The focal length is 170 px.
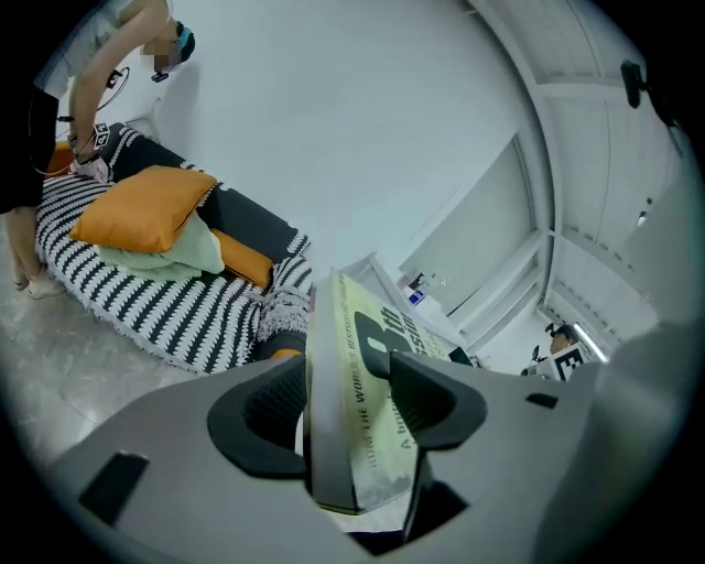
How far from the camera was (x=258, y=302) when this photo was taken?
2.159 feet

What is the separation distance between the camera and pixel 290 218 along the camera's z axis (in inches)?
33.32

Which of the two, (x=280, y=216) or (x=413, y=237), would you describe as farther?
(x=413, y=237)

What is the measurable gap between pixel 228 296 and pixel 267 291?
7.48 inches

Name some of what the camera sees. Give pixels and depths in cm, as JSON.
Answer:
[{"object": "book", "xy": [358, 409], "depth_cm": 7.4}]

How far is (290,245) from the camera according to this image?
850 millimetres

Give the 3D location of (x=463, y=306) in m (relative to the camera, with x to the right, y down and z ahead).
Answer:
(1.601, 0.413, 2.079)

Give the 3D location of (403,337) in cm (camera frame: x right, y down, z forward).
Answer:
(4.6, 5.2, 13.5)

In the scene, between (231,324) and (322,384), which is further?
(231,324)

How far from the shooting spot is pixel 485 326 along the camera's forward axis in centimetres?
247.6

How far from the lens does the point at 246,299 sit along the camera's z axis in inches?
24.74

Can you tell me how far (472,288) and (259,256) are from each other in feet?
7.796

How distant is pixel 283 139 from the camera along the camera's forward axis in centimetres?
61.8

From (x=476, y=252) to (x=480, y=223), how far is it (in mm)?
361

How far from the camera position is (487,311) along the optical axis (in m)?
2.480

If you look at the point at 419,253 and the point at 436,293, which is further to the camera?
the point at 436,293

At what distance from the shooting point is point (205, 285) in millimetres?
516

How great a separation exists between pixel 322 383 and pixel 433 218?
119.3cm
